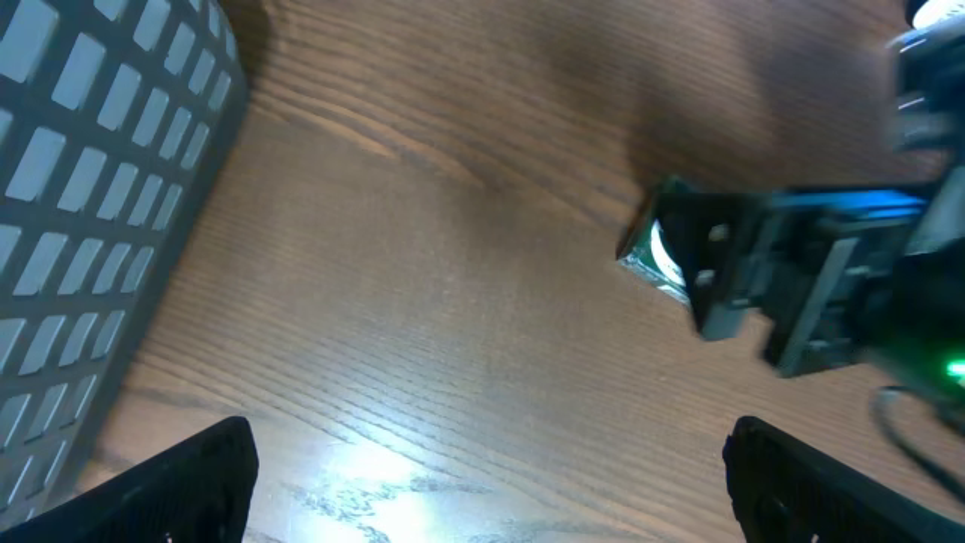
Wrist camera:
| the grey plastic basket near (125,91) observed depth | 19.9 centimeters |
| the grey plastic basket near (125,91) lateral offset from the jaws | 14.7 centimeters left |
| vertical error from the gripper's centerline to the grey plastic basket near (125,91), wrist view | 5.2 centimeters up |
